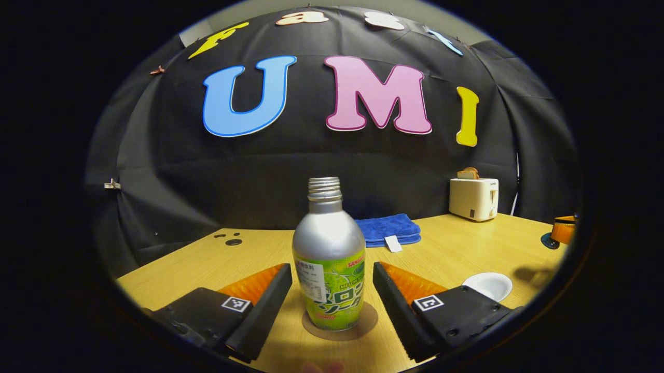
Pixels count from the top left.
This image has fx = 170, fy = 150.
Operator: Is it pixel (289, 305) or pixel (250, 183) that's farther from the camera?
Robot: pixel (250, 183)
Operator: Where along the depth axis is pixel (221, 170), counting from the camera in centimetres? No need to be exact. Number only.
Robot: 44
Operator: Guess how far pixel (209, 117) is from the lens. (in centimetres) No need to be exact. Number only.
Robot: 38
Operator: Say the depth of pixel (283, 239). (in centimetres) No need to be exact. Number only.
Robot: 46
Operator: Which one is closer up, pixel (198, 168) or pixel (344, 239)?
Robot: pixel (344, 239)
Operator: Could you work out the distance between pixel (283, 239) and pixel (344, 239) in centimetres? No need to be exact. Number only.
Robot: 40
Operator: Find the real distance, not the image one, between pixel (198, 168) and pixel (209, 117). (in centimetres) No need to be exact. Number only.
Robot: 20
